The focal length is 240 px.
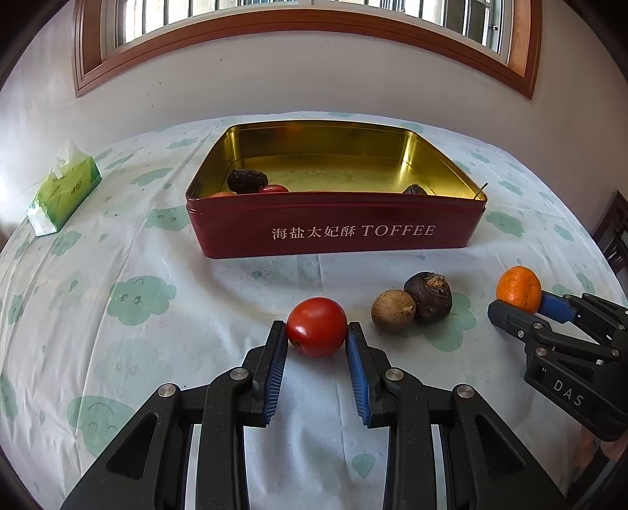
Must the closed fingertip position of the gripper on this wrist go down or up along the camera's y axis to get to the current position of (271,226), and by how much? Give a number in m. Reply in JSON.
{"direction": "up", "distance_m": 0.060}

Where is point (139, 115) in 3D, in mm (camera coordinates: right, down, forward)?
(-532, -456, 475)

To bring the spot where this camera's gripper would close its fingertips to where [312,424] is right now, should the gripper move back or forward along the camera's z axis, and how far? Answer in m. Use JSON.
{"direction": "back", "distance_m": 0.030}

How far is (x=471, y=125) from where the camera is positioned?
1.821ft

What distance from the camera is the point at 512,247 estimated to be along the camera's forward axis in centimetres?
19.9

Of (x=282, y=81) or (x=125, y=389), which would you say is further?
(x=282, y=81)

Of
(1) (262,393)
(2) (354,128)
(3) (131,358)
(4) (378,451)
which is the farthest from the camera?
(2) (354,128)

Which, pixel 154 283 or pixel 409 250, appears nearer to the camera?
pixel 154 283

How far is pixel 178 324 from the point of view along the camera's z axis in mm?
132

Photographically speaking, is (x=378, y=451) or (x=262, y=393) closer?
(x=262, y=393)

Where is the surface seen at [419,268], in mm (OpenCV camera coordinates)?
(79, 2, 172)

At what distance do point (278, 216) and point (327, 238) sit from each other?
0.04 meters

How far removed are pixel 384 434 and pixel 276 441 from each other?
54 mm

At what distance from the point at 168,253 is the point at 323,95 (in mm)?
577

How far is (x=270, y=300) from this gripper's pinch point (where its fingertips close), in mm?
36

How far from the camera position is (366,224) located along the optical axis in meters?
0.16

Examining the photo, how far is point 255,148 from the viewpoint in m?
0.27

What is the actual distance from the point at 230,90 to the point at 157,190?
17.70 inches

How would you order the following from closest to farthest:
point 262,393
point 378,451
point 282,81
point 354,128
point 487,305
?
point 262,393 < point 378,451 < point 487,305 < point 354,128 < point 282,81

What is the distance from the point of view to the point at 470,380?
11.4 cm

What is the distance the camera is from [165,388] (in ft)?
0.20

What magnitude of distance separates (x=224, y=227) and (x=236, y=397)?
11.3 cm

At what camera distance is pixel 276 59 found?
437mm

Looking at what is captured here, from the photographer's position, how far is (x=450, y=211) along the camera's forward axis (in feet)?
0.52

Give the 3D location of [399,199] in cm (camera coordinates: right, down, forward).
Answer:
(5.5, -4.3, 14.8)

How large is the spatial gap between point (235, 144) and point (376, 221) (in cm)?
21.1

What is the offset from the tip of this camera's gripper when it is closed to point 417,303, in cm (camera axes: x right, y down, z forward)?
(6.0, -1.2, 0.3)
